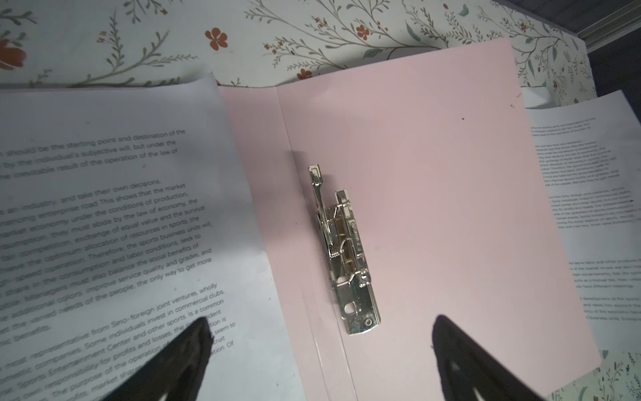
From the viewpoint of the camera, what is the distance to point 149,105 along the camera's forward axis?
0.152 meters

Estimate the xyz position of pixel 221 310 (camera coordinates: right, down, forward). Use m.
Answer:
(-0.068, 0.069, 0.152)

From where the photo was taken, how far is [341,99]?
0.209 meters

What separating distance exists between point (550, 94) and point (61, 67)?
23.95 inches

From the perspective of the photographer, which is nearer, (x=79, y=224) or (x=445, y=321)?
(x=445, y=321)

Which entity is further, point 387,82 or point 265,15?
point 387,82

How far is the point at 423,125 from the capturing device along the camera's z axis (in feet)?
0.705

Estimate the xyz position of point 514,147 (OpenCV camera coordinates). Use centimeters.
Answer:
(18.6, -4.8, 21.6)

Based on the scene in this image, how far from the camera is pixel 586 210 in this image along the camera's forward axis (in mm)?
369

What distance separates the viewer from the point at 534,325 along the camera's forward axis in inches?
8.36

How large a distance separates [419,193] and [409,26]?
7.69 inches

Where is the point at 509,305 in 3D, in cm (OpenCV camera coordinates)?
(17.7, 9.2, 21.0)

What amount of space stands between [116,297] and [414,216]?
22.4 cm

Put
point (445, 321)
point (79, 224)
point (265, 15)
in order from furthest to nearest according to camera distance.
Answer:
point (265, 15) → point (79, 224) → point (445, 321)

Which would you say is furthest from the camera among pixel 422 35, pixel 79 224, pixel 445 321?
pixel 422 35

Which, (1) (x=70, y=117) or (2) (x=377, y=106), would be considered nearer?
(1) (x=70, y=117)

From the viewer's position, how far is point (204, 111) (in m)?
0.165

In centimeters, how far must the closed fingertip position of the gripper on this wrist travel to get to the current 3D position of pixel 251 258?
8.6

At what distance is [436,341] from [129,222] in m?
0.178

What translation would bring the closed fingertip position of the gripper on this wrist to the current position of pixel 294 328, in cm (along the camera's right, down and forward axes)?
(-1.9, 3.9, 7.5)

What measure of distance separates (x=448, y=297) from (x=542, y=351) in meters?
0.104

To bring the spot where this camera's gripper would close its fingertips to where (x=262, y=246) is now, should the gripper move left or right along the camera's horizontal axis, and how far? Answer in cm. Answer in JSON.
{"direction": "left", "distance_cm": 4.2}

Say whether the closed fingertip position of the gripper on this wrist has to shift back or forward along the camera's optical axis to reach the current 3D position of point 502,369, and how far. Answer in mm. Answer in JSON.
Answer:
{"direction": "back", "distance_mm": 27}

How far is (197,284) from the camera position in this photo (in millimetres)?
149

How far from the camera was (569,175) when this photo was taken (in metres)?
0.366

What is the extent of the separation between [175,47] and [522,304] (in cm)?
35.9

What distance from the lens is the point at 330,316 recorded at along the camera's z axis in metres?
0.181
